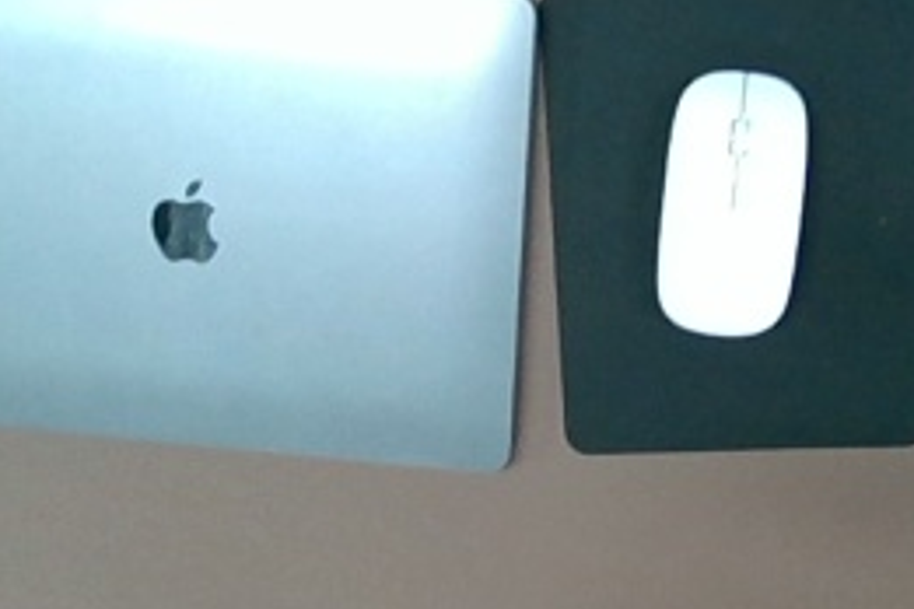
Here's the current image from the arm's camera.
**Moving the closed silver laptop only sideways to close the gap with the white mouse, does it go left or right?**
Right

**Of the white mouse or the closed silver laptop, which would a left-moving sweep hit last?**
The closed silver laptop

